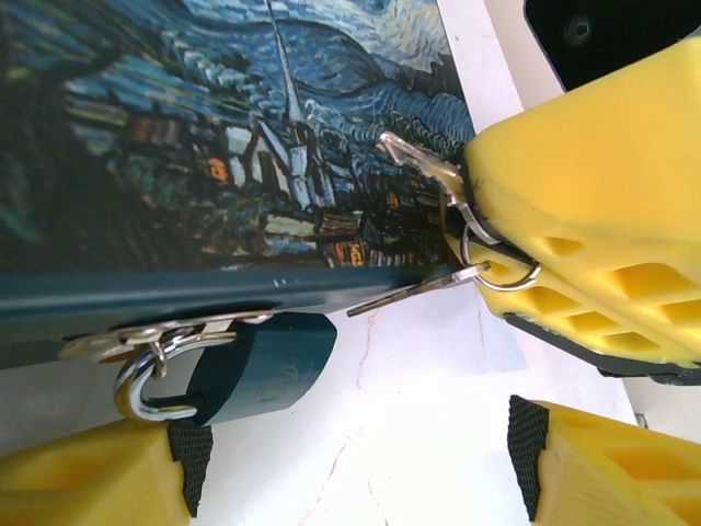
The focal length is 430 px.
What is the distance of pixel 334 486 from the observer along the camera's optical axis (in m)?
0.144

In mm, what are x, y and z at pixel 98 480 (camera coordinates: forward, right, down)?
(61, -36, 31)

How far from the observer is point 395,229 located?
0.077m

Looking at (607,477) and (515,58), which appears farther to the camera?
(515,58)

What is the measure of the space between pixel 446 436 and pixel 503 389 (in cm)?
7.5

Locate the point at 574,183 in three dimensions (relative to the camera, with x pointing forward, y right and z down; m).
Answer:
(0.062, 0.032, -0.011)

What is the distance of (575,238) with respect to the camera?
0.204ft

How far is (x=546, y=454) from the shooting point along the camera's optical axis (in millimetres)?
77

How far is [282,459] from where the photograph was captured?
0.132 meters

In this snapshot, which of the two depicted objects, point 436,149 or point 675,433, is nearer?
point 436,149

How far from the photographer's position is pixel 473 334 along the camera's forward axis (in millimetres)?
248

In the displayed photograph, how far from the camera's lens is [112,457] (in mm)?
70

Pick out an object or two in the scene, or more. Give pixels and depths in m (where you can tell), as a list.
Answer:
- key (416, 290)
- ring (498, 263)
- starry-night box (219, 132): 0.055 m
- teal-blue padlock (257, 367): 0.079 m

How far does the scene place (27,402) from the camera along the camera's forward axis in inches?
3.51

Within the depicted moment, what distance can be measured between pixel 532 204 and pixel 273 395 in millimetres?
59

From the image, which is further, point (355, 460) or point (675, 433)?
point (675, 433)

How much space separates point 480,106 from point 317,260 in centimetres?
37.1

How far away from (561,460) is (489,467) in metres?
0.168
